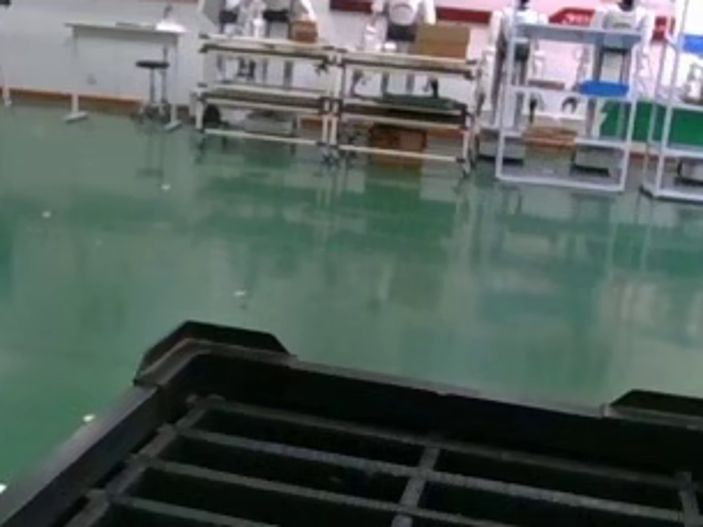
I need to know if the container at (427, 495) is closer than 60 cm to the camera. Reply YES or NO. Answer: YES
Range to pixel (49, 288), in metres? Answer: ~3.326 m
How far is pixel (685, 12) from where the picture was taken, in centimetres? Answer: ~574.2 cm
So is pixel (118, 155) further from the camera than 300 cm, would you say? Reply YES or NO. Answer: YES
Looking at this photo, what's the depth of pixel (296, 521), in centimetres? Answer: ~44.5 cm
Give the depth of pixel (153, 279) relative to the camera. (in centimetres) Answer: ~352.2 cm
